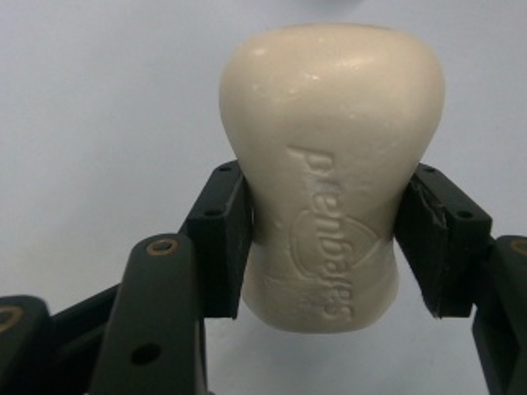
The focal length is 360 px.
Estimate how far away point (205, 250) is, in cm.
7.9
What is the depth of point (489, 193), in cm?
19.5
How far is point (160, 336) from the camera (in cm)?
5.4
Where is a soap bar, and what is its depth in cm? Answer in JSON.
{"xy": [331, 89], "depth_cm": 7.8}
